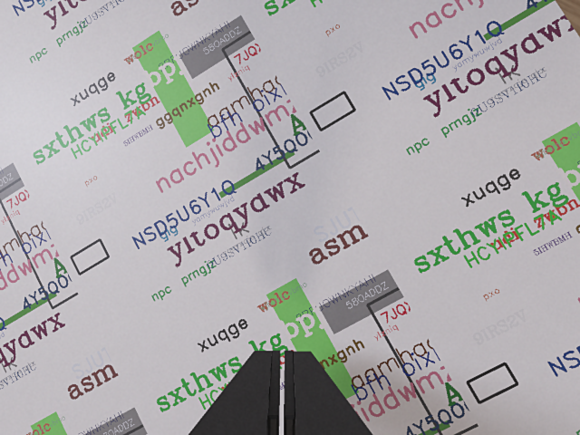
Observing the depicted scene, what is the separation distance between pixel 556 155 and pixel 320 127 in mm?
58

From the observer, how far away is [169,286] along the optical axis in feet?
0.400

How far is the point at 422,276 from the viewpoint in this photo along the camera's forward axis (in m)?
0.112

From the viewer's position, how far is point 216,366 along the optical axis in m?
0.119

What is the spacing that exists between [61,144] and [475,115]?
0.114 metres

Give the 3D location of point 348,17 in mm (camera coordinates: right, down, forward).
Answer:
(15, -52, 117)

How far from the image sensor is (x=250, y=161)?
120mm

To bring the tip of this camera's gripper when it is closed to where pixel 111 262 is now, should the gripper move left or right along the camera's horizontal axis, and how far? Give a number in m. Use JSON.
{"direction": "left", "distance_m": 0.048}

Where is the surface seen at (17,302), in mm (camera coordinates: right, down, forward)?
(-79, 25, 129)

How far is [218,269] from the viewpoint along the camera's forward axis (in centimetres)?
12.0

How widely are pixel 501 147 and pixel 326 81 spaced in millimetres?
47

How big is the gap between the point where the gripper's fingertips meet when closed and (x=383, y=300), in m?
0.031

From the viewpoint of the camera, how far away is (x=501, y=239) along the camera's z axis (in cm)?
10.9

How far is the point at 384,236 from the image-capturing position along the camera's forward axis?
11.4 cm

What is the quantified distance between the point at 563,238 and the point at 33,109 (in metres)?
0.147

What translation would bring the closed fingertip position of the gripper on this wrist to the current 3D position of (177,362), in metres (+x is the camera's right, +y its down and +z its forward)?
(-0.029, 0.004, 0.019)

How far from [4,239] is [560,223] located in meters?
0.151

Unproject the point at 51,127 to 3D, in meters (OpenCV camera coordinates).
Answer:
(-0.069, -0.026, 0.129)

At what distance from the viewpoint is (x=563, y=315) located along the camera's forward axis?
0.107 meters

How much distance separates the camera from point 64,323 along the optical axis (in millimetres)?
126
